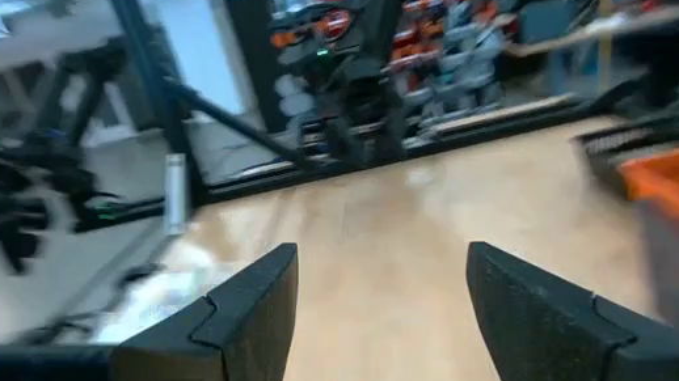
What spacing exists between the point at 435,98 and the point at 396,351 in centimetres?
218.3

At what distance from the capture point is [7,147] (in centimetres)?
73.4

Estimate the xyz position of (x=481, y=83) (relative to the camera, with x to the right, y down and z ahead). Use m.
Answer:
(0.773, -0.585, 2.291)

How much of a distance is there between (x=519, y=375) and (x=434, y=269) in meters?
0.34

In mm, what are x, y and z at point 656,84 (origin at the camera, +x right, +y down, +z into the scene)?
(2097, -704, 2768)

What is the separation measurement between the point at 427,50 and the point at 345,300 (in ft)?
6.99

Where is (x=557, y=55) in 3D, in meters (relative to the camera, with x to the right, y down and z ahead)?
(1.234, -0.764, 2.371)

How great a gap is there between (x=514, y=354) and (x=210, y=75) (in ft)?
15.52

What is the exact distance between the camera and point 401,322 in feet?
1.18

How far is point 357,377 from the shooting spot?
0.32 metres

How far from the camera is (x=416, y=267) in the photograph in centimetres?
42.9

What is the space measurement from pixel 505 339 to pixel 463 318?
27.7cm

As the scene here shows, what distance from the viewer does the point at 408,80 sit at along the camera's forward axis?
2.35m

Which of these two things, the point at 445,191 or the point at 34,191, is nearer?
the point at 445,191

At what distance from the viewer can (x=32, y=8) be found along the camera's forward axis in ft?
12.68

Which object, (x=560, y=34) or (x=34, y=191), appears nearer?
(x=34, y=191)

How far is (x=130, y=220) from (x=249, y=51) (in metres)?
3.66

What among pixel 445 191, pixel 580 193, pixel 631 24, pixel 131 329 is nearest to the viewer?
pixel 131 329

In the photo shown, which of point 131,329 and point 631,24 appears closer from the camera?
point 131,329

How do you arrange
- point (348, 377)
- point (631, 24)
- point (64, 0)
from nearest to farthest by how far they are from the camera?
point (348, 377) → point (631, 24) → point (64, 0)

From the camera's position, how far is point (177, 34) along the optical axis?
433.7cm

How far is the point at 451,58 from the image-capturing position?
227.3 cm

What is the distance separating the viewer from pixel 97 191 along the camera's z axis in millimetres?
838
